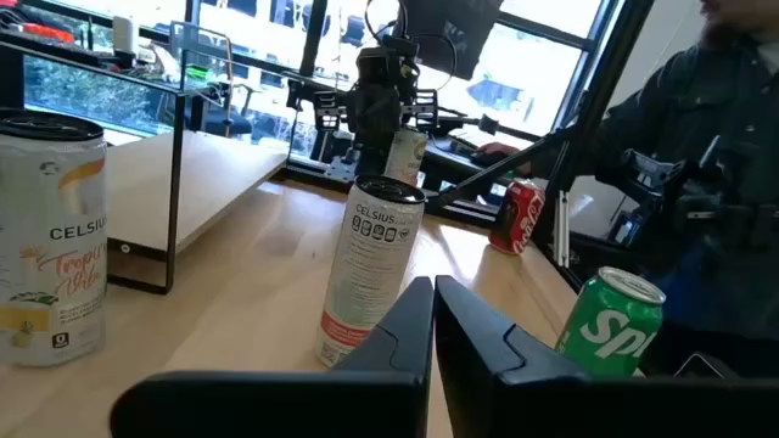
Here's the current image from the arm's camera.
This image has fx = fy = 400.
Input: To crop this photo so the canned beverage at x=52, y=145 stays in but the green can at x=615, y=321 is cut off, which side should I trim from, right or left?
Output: right
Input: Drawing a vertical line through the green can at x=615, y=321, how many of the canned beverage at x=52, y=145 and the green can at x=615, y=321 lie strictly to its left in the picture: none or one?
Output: one
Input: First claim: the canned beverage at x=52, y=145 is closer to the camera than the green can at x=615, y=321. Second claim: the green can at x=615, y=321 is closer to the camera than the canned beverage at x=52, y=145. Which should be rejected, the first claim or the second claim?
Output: the second claim
